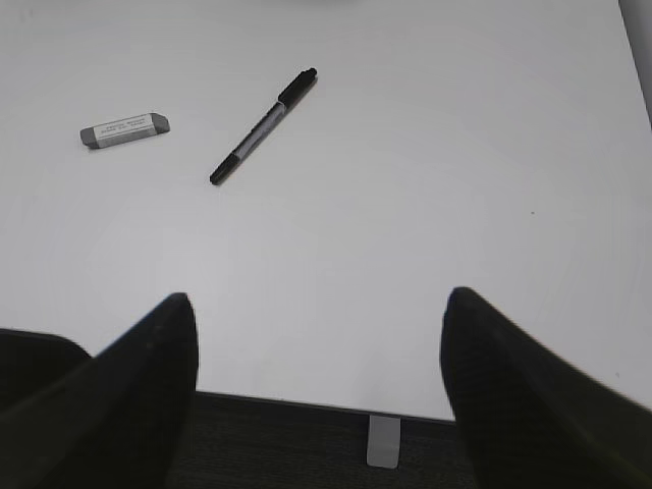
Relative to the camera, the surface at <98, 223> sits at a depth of 362 millimetres.
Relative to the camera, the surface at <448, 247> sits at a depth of 365 millimetres.
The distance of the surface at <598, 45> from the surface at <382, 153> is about 245 millimetres.
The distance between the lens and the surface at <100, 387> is 79 millimetres.
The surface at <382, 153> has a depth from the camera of 402 millimetres.
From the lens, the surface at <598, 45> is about 470 millimetres away.
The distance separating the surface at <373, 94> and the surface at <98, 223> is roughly 243 millimetres.
